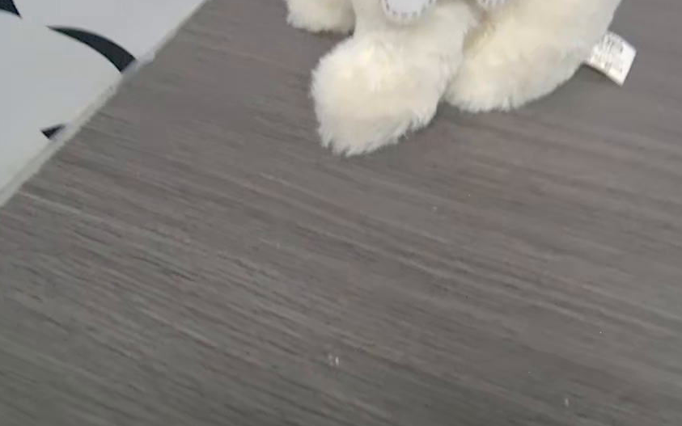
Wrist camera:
Question: Please give distance of the point at column 639, row 240 from the point at column 191, row 325. Give it in mm.
Answer: 156 mm

Question: Which is nearer in depth, the point at column 366, row 185 or the point at column 463, row 307?
Answer: the point at column 463, row 307

Question: What's the length of the vector from the point at column 366, row 185 to the point at column 2, row 244 (mm)?
Answer: 132 mm

Question: i need the depth for the point at column 408, row 99
Give it in mm.
Answer: 207 mm

Question: The point at column 191, row 325 is less than 400 mm from camera, true? Write 1 for yes and 0 for no.
Answer: 1

Question: How far is the point at column 463, row 307 from the point at column 408, row 99 (mm)?
Answer: 78 mm

Question: I'd like the distance from the camera to the point at column 329, row 272. Give it in mm.
Answer: 188 mm

